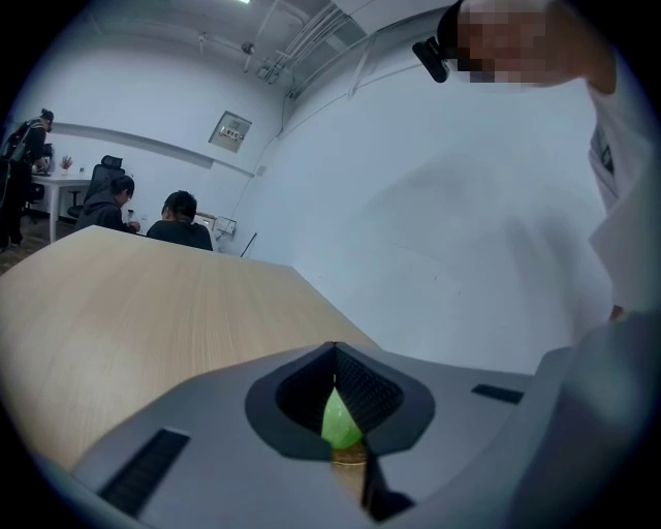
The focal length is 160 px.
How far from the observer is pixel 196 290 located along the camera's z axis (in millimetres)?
322

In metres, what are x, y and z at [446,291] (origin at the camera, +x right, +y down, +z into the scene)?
(0.286, 0.068, 0.330)

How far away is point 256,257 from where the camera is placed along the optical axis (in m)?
1.41

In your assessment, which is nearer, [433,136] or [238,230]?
[433,136]

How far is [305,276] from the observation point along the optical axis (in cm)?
76.8

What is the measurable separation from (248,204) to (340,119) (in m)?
1.85

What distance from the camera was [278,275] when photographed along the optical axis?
661mm

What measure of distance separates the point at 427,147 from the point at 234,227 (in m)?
2.66

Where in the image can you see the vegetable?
(337, 419)

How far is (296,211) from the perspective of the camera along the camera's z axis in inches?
38.47

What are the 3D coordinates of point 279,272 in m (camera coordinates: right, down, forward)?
(-0.238, 0.037, 0.705)

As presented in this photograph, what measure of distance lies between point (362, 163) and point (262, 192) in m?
1.58

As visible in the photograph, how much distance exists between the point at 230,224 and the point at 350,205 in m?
2.33

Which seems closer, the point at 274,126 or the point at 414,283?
the point at 414,283

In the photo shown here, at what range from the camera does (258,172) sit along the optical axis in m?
2.12

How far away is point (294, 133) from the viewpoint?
4.928ft

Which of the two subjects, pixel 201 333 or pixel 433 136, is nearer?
pixel 201 333

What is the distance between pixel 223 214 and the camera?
211.4 centimetres
